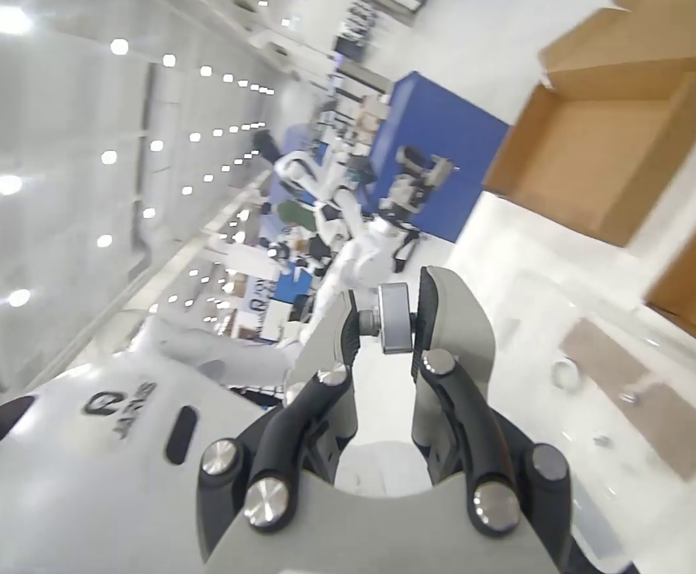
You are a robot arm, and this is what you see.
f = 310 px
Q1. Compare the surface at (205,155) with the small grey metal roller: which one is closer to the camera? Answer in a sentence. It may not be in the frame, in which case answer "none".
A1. The small grey metal roller is the nearer one.

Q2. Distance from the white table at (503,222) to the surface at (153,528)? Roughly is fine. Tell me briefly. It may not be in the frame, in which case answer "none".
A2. Estimated: 0.7 m.

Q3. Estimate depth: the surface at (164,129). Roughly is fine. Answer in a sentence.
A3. It's roughly 4.8 m from the lens.

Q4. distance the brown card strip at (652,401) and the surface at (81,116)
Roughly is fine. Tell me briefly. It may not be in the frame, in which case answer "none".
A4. Best guess: 5.2 m.

